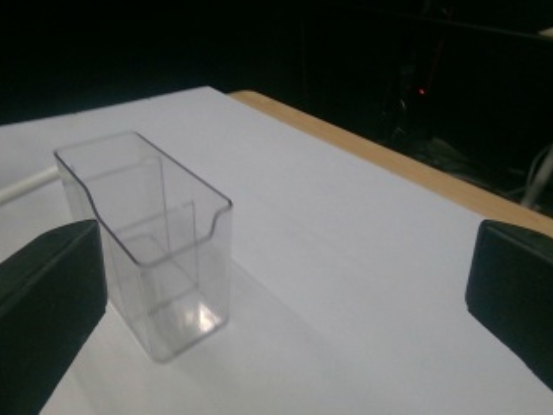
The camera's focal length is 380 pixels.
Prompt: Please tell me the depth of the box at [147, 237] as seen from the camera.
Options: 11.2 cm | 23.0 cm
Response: 23.0 cm

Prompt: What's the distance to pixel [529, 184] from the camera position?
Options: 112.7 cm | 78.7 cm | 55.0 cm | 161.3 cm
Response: 161.3 cm

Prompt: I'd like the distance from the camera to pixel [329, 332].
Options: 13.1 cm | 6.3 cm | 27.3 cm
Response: 27.3 cm

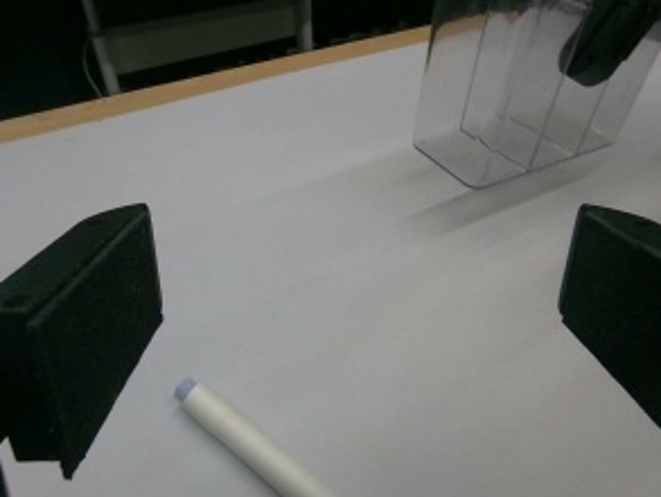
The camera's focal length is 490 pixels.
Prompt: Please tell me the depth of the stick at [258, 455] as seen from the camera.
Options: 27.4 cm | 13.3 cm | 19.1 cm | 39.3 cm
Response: 19.1 cm

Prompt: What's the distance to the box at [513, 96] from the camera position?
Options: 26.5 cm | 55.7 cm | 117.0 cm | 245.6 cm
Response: 26.5 cm

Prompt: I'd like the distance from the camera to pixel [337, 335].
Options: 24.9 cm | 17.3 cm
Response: 24.9 cm

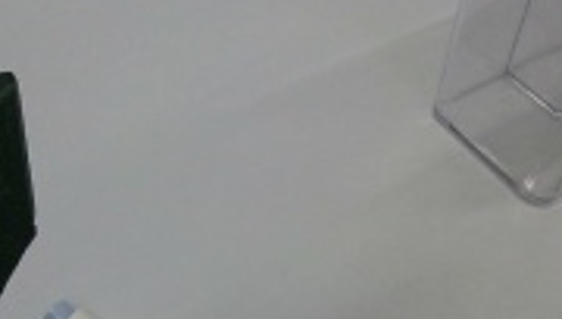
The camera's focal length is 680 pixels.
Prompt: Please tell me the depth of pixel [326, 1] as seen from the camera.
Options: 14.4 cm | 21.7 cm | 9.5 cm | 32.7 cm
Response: 32.7 cm

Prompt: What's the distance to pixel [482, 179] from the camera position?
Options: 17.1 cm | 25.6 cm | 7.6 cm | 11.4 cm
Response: 25.6 cm

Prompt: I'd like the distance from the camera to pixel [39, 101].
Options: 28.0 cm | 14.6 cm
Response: 28.0 cm

